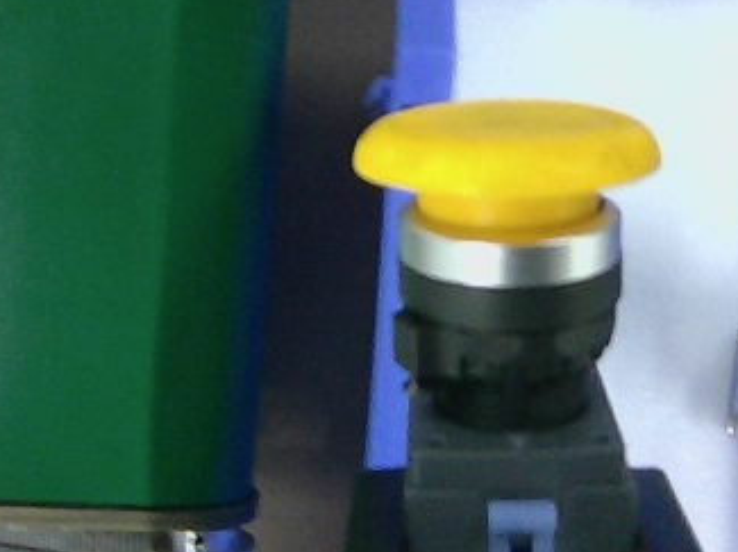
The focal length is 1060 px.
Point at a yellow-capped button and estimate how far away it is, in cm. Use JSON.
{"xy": [496, 169], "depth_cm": 13.3}
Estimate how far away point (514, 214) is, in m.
0.136
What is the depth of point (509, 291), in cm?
13.4
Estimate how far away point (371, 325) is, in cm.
34.1
